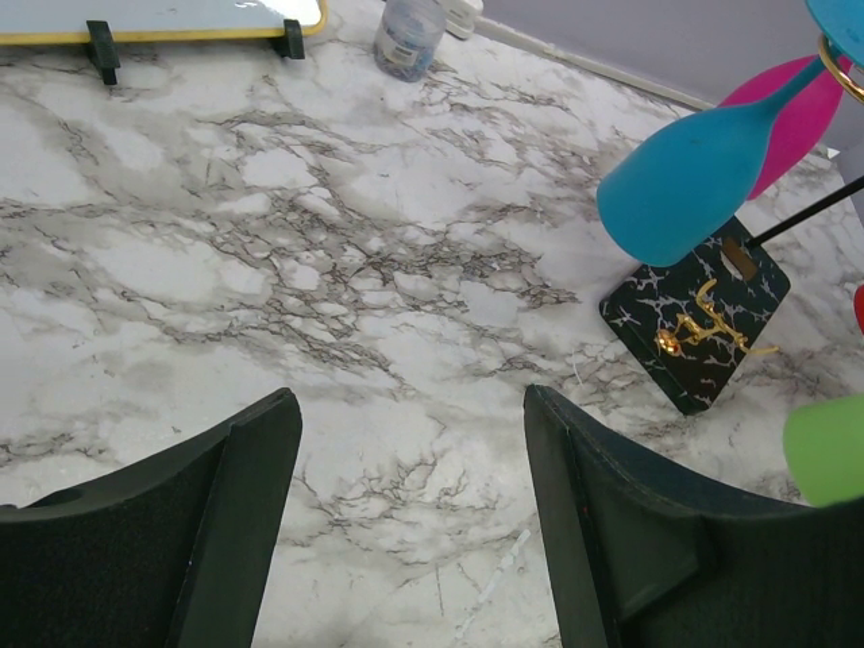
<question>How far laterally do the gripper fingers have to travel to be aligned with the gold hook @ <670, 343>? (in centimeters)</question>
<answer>It's 22.9 centimeters right.</answer>
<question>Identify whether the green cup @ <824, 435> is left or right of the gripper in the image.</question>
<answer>That's right.</answer>
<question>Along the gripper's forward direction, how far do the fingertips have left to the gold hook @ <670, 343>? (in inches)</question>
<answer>8.9 inches more.</answer>
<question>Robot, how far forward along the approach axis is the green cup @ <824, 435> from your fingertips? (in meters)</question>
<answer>About 0.080 meters along the axis.</answer>
